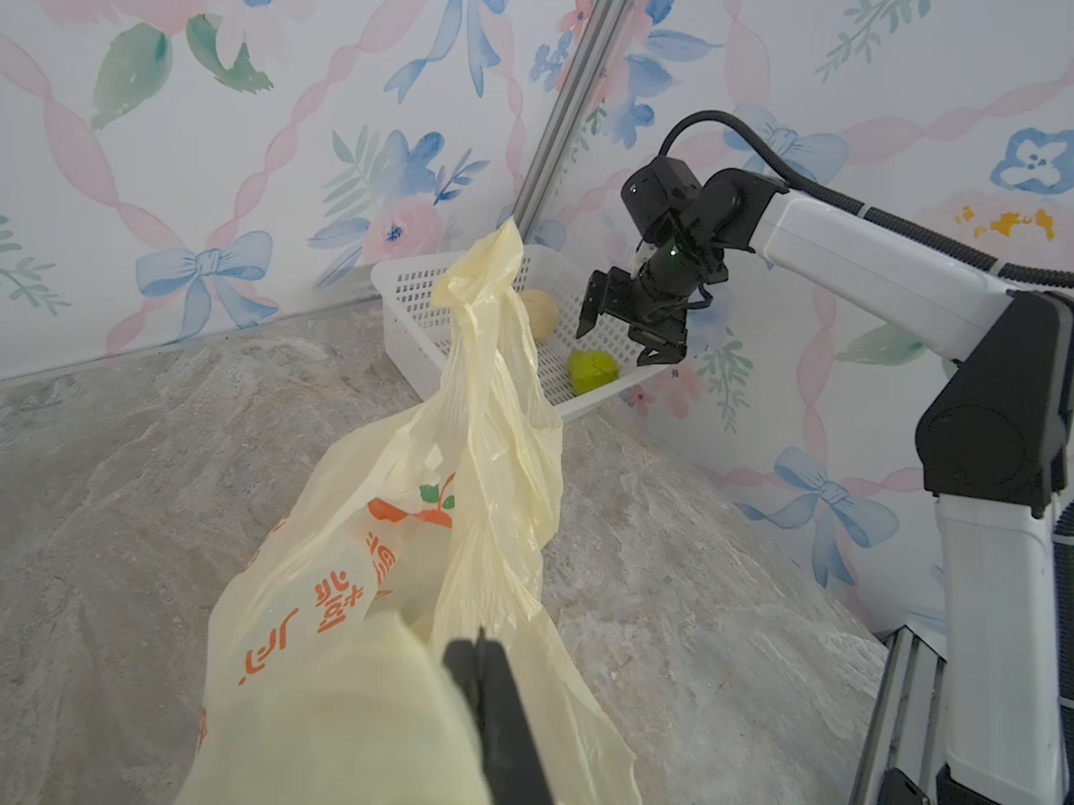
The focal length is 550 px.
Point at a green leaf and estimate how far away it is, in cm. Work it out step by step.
Location: (134, 71)
Opposite edges: (107, 124), (155, 28)
Size in pixels = √((155 − 107)² + (124 − 28)²) = 107 px
Real size ≈ 8.3 cm
Distance = focal length × real size / size in pixels = 550 × 8.3 / 107 = 42.7 cm
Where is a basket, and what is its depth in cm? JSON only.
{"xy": [413, 324], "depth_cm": 61.1}
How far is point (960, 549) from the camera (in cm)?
37.3
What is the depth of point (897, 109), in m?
0.58
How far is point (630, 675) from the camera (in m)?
0.50
